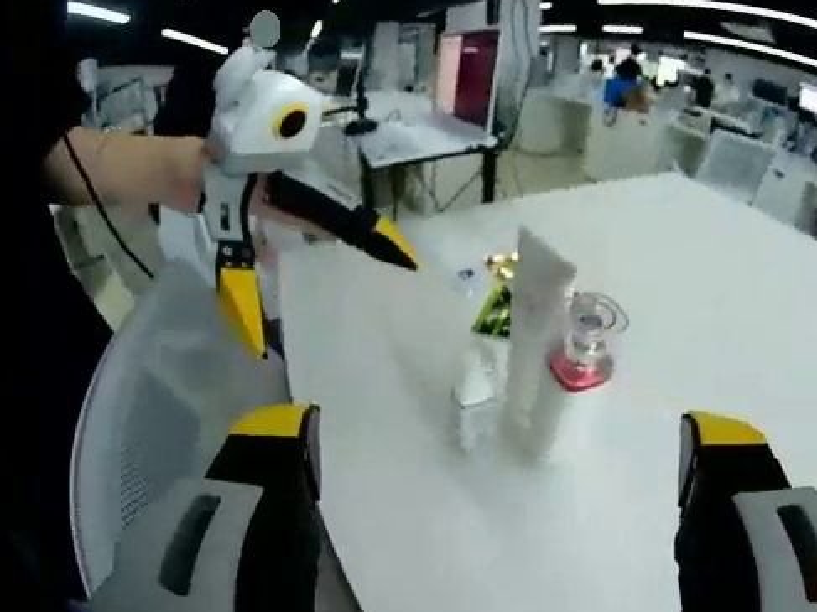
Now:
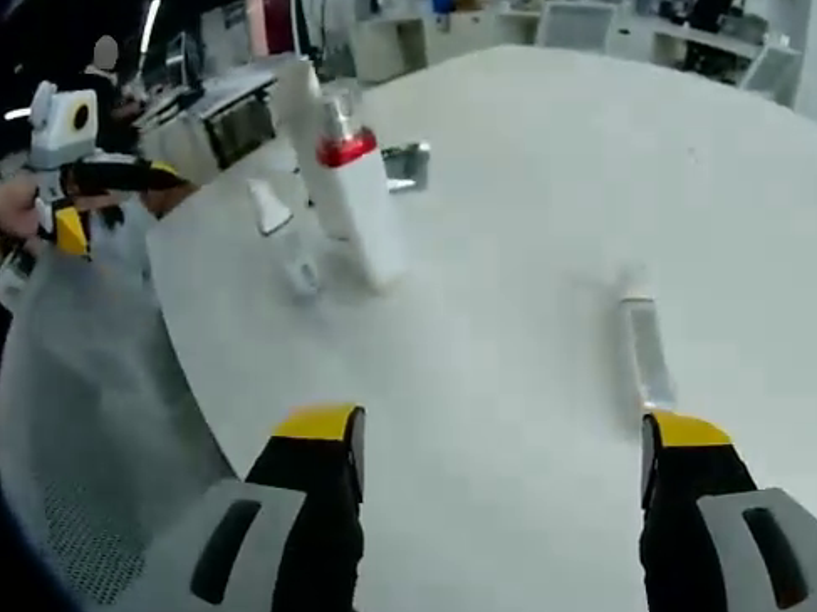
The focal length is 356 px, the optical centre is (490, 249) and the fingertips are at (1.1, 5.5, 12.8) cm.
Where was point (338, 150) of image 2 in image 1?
[577, 375]
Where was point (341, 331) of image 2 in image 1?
[497, 498]
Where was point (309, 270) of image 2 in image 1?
[484, 434]
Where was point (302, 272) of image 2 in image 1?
[477, 436]
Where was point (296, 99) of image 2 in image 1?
[540, 290]
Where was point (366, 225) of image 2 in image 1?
[566, 425]
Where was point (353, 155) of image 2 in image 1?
[593, 381]
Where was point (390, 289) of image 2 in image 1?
[553, 468]
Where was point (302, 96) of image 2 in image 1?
[548, 290]
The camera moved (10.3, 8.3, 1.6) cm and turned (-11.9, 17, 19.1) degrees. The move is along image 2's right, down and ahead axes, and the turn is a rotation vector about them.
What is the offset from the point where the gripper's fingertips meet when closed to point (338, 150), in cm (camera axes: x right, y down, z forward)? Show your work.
Same point in image 1: (577, 375)
Lens distortion: too large to triangulate
Depth ≈ 20.2 cm
Right of the camera ≈ -9.5 cm
Down from the camera ≈ -6.3 cm
From the fingertips = (right, down, depth) − fingertips = (-9.5, -6.3, 20.2) − (1.1, 5.5, 12.8) = (-10.6, -11.8, 7.4) cm
Would the fingertips close on that exact spot? no
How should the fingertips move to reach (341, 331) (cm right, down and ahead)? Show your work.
Same point in image 1: (497, 498)
Lens distortion: too large to triangulate
Depth ≈ 25.4 cm
Right of the camera ≈ -11.6 cm
Down from the camera ≈ 6.3 cm
From the fingertips = (right, down, depth) − fingertips = (-11.6, 6.3, 25.4) − (1.1, 5.5, 12.8) = (-12.7, 0.8, 12.6) cm
Would the fingertips close on that exact spot? no
